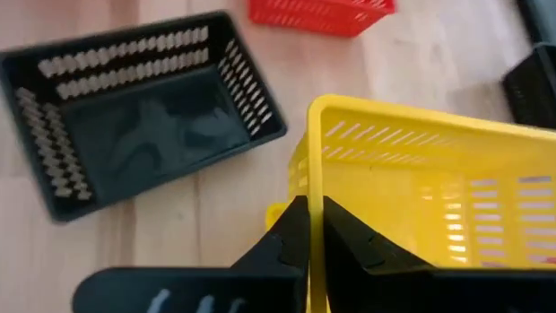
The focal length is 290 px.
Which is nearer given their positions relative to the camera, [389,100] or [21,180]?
[21,180]

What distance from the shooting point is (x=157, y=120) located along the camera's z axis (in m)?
0.240

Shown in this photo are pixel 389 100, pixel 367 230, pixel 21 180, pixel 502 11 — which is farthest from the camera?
pixel 502 11

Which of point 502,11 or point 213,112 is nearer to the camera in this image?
point 213,112

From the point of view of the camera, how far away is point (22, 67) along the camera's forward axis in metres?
0.184

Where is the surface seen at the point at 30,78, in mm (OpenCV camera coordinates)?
(-161, -51, 190)

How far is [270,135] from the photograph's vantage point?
0.683 feet

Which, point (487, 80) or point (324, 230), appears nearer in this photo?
point (324, 230)

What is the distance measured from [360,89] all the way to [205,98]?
0.536 feet

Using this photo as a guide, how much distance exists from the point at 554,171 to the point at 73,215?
0.263 m

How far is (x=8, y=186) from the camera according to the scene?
0.659 ft

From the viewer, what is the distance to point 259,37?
0.967 ft

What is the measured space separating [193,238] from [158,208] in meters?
0.035

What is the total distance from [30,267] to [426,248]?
25.6cm

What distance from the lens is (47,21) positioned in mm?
241

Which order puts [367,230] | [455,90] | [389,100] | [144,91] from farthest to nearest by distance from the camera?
1. [455,90]
2. [389,100]
3. [144,91]
4. [367,230]

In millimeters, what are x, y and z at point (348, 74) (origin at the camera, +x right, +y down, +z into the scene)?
(76, -88, 313)

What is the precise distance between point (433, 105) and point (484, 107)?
0.271 feet

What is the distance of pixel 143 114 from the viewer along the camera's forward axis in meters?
0.239

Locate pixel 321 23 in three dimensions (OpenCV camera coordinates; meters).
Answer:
(0.045, -0.136, 0.298)

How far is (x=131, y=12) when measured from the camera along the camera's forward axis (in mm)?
264

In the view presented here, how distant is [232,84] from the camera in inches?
9.94

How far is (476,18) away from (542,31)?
0.104 m
